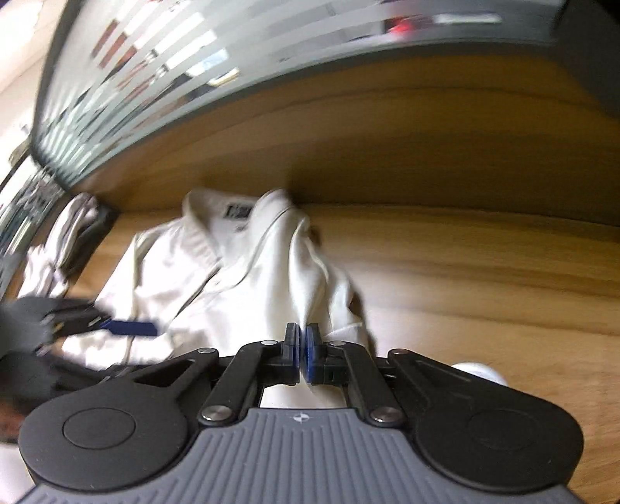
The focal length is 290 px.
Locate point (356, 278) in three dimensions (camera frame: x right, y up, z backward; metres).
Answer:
(0.039, -0.012, -0.199)

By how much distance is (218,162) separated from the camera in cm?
26.3

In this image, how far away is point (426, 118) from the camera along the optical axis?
0.138 meters

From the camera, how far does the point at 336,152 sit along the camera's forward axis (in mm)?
193

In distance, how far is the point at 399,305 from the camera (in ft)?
0.566

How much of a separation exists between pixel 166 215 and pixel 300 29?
36.0 centimetres

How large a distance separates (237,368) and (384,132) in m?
0.155

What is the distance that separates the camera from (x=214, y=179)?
29.2 cm

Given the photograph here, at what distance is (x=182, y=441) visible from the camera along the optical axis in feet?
0.146

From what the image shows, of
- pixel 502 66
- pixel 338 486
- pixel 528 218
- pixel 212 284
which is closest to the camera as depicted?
pixel 338 486

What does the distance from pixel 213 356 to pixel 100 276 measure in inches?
19.20

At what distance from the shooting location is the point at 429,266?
176mm

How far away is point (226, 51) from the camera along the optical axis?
158 mm

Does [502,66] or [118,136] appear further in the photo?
[118,136]

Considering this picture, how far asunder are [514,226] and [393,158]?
3.86 inches

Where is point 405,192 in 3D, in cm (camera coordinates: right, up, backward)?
(7.7, 5.1, -20.0)

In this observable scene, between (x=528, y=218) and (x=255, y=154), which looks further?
(x=255, y=154)

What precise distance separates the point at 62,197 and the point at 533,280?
3.073 ft

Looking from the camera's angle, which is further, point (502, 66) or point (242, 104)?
point (242, 104)

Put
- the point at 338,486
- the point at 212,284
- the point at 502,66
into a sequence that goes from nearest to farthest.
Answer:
the point at 338,486, the point at 502,66, the point at 212,284

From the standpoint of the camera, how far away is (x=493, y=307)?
0.140 metres

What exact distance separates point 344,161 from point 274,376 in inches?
6.29

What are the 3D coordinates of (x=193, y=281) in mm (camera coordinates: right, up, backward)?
(-109, -20, -277)
